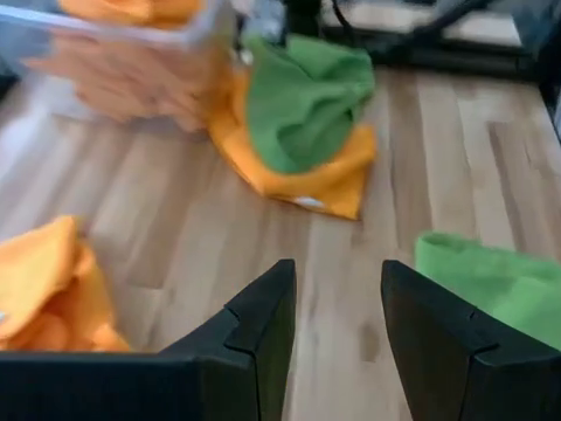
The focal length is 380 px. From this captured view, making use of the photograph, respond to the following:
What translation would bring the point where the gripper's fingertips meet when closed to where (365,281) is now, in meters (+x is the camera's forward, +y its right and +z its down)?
(0.260, 0.066, 0.050)

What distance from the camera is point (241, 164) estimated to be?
0.425 metres

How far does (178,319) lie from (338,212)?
192 mm

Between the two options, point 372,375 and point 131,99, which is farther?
point 131,99

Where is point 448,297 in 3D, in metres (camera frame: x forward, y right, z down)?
(0.076, 0.035, 0.018)

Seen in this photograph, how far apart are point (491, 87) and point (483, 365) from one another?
0.600 m

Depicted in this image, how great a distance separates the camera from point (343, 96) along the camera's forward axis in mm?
473

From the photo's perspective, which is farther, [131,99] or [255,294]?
[131,99]

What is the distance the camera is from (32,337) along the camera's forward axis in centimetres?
30.9

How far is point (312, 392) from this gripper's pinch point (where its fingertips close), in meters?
0.245

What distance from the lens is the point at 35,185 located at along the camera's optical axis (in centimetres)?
43.6

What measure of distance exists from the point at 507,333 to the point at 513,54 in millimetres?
644

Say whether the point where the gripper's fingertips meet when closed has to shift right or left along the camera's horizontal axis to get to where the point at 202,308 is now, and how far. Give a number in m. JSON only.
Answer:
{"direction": "left", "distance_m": 0.090}

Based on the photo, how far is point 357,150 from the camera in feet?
1.437

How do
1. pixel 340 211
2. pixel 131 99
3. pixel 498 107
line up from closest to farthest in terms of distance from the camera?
pixel 340 211 < pixel 131 99 < pixel 498 107

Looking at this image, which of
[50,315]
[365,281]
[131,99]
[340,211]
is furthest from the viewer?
[131,99]

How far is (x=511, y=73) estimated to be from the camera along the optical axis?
0.538m

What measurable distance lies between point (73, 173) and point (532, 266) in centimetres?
50.8

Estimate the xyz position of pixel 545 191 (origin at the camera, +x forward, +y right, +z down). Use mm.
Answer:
(430, 318, -23)

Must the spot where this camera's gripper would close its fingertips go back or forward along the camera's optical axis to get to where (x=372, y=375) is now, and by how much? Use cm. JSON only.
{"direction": "forward", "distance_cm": 21.1}

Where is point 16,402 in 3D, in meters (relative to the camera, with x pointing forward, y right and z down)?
(0.036, -0.024, 0.018)

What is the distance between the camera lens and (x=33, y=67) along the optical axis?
1.437 feet

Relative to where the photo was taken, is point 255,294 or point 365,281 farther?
point 365,281

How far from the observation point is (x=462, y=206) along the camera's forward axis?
16.47 inches

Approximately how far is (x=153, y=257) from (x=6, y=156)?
233 millimetres

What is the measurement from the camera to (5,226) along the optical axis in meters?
0.406

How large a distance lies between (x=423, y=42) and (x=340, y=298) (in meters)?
0.392
